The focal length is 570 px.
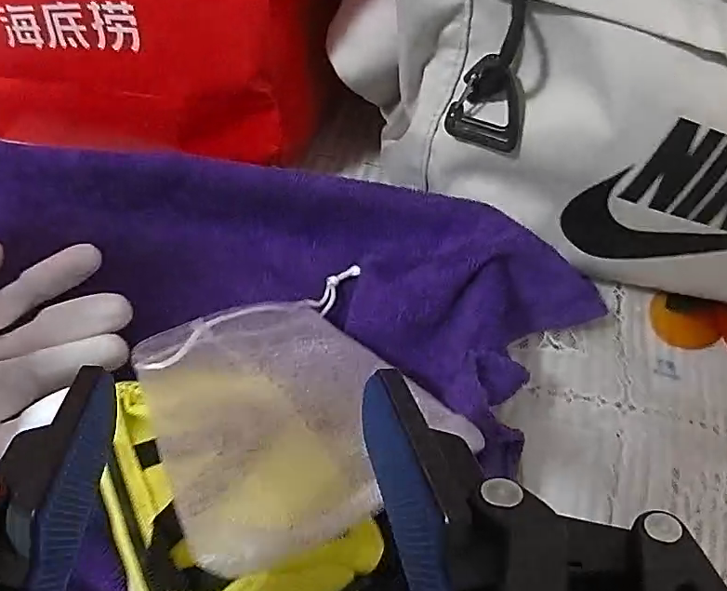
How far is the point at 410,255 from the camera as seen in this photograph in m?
0.24

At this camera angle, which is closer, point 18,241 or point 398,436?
point 398,436

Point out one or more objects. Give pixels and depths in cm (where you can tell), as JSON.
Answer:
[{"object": "mesh pouch", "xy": [265, 428]}, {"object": "purple towel", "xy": [228, 214], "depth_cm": 26.0}]

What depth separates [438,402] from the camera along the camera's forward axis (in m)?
0.18

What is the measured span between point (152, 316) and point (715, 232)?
0.25 m

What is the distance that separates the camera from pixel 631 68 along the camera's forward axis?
0.19m

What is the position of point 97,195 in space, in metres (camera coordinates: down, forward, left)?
(-0.049, 0.261, 0.132)

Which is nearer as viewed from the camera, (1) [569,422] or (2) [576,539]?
(2) [576,539]

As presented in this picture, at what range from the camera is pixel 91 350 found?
0.20 meters

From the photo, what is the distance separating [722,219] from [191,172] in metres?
0.24

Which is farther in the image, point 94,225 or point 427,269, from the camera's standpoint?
point 94,225

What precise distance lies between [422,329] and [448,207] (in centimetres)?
5.5

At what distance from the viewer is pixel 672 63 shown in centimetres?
18.8

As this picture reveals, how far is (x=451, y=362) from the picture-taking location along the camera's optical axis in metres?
0.20

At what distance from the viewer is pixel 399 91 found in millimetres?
262

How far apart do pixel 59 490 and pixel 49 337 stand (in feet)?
0.51

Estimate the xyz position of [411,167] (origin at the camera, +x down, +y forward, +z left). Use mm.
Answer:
(-58, 260, -23)

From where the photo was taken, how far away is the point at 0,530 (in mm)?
66
